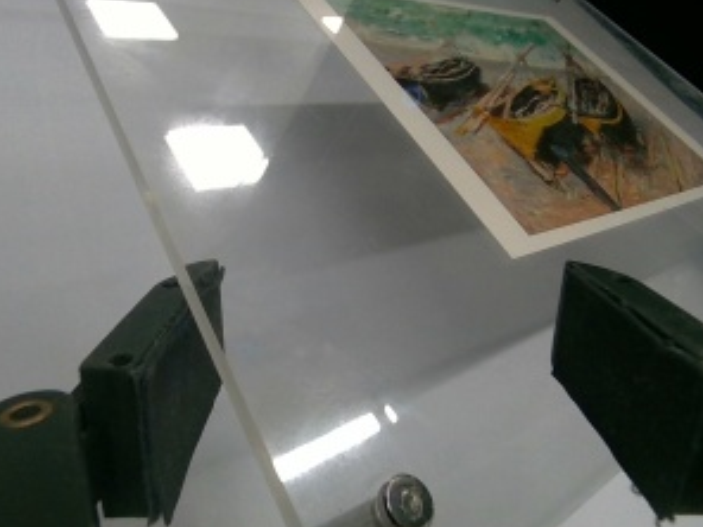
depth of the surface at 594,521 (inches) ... 7
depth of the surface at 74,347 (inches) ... 5
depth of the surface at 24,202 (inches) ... 6
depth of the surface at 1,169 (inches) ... 6
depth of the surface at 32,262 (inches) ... 5
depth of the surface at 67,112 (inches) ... 7
